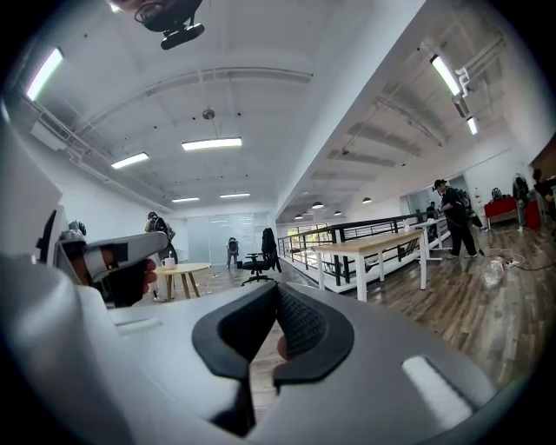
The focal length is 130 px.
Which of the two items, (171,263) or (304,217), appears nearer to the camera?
(171,263)

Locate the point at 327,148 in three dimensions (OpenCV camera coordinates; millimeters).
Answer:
(2162, -3078, 5246)

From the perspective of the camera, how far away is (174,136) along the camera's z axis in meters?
7.300

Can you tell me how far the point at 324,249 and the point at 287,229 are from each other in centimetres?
1395.6

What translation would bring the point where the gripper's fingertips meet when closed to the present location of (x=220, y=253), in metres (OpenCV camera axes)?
(-7.646, 4.661, 16.124)

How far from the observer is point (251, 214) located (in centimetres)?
1778.5

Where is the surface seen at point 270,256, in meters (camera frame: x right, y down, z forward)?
(-0.432, 2.218, 7.258)

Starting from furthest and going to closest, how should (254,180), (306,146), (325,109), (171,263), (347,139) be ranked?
(254,180) → (347,139) → (306,146) → (325,109) → (171,263)

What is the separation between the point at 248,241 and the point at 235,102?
585.74 inches

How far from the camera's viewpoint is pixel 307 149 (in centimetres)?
648.0

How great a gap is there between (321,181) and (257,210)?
30.953ft

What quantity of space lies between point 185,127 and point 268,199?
12.888 m

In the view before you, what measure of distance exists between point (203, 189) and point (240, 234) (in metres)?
7.956

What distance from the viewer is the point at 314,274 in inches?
289.53

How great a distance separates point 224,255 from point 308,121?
660.36 inches

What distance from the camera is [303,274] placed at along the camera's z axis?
8.111m

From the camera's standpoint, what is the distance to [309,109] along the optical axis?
17.722 ft

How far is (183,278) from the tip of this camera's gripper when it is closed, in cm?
362.1

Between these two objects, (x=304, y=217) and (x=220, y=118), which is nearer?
(x=220, y=118)

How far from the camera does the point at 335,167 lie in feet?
45.816

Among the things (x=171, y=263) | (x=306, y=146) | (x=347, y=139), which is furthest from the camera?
(x=347, y=139)

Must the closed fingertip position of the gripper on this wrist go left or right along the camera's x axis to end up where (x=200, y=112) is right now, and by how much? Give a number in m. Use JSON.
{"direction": "left", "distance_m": 4.843}

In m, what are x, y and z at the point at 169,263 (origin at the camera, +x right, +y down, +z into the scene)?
(-2.707, 1.154, 2.646)

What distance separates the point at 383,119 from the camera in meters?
6.942

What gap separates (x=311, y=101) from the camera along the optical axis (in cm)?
507.4

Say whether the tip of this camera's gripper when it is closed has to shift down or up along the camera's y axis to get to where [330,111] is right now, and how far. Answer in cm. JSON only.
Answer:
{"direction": "up", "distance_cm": 414.0}

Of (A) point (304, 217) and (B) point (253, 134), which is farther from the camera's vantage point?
(A) point (304, 217)
